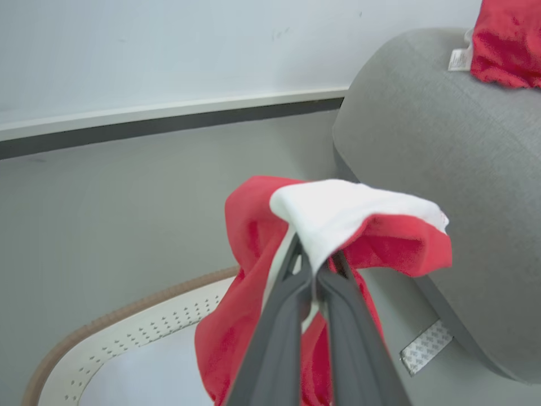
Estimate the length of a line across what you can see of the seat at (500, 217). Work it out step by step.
Real size ≈ 40.4 cm
Edges: (500, 86), (500, 374)
Size in pixels = 374 - 86 = 288 px
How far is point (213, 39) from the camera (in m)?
0.500
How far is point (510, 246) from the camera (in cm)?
32.5
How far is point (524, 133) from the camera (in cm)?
31.9
